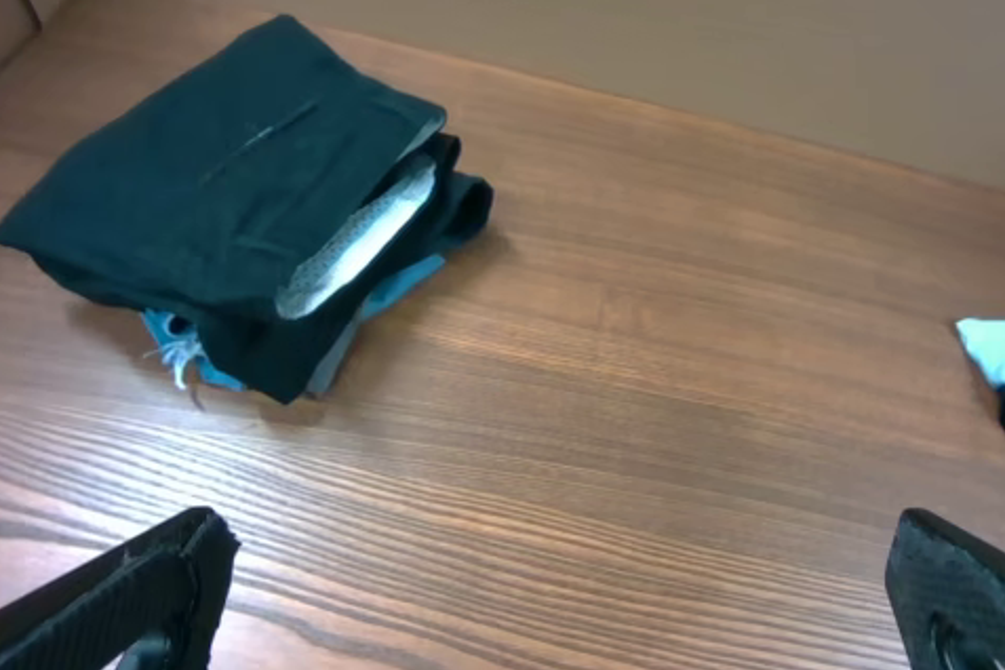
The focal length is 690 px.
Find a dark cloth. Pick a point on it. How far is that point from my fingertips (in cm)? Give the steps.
Where the fingertips would meet: pixel (557, 543), depth: about 9.5 cm
Dark cloth: pixel (171, 222), depth: about 45.9 cm
Ahead = object depth - fingertip depth = 45.9 - 9.5 = 36.4 cm
Right of the fingertips: about -26.5 cm
Down from the fingertips: about -8.7 cm
Straight-line distance = sqrt(ahead^2 + right^2 + down^2) = sqrt(36.4^2 + (-26.5)^2 + (-8.7)^2) = 45.9 cm
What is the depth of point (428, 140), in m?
0.565
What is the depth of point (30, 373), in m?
0.511
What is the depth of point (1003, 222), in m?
0.813
